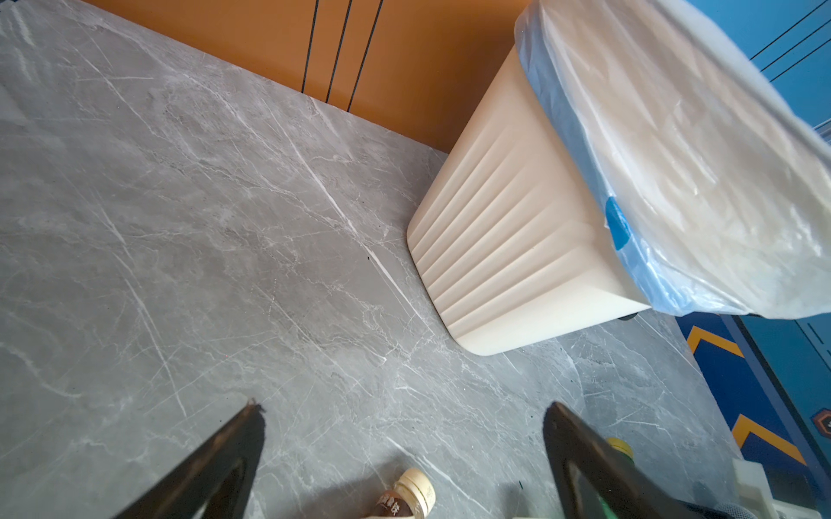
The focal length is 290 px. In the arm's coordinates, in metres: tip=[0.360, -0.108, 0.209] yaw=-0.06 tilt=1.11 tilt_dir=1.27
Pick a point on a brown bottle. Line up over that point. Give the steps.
Brown bottle: at (408, 501)
Where the gripper would land: (298, 448)
Gap right in the picture ≈ 0.084 m
Gap up in the picture ≈ -0.033 m
Picture right, in the arm's axes = (cos(yaw), sin(yaw)) = (cos(-0.06), sin(-0.06)) = (0.998, -0.060)
Picture up, in the arm's axes = (-sin(yaw), cos(yaw)) = (0.060, 0.998)
Move = gap right * picture right + gap up * picture up = 0.084 * (0.998, -0.060) + (-0.033) * (0.060, 0.998) = (0.082, -0.038) m
Goal = tip + move = (0.360, -0.108) + (0.082, -0.038) = (0.442, -0.146) m
Distance to move = sqrt(0.082^2 + (-0.038)^2) = 0.090 m
Lined up before moving (within 0.02 m)? 0.090 >= 0.02, so no
